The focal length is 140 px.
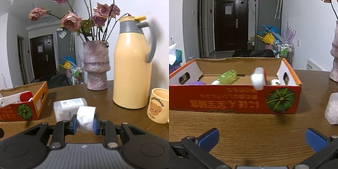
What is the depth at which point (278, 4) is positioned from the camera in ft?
8.41

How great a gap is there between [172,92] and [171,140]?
0.11 meters

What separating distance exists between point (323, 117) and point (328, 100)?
0.09 m

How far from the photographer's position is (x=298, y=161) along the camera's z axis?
7.01 inches

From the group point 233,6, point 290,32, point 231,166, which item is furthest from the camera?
point 233,6

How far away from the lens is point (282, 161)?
18.1cm

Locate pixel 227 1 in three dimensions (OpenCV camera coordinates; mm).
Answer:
(-903, -2832, 3947)

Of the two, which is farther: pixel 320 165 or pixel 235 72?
pixel 235 72

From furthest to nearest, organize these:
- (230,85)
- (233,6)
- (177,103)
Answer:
(233,6) → (177,103) → (230,85)

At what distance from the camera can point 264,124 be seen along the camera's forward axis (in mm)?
262

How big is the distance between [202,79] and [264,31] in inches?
92.68

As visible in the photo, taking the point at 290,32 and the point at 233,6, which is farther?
the point at 233,6

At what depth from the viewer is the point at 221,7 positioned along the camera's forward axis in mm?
4027

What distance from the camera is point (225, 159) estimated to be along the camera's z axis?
18.6 cm

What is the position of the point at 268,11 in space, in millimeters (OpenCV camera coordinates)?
(305, -1580, 2639)

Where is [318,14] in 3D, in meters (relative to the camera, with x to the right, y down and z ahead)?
(0.625, -0.717, 1.115)

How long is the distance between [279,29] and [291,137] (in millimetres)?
2925

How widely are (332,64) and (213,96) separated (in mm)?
998

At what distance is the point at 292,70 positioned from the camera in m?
0.34

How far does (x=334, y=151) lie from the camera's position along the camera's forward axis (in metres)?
0.07

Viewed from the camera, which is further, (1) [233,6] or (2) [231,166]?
(1) [233,6]

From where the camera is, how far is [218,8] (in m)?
4.04

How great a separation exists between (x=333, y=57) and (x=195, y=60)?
96.5 cm
